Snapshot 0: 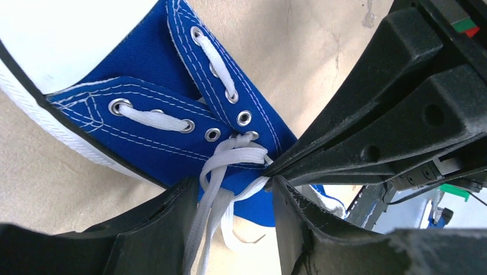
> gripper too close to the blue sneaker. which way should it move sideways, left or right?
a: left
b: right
b
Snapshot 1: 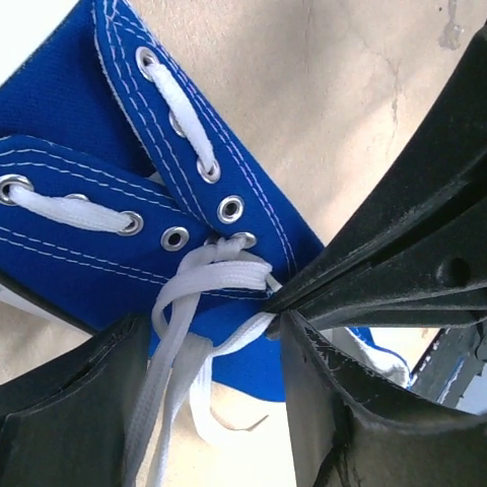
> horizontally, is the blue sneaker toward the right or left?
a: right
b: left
b
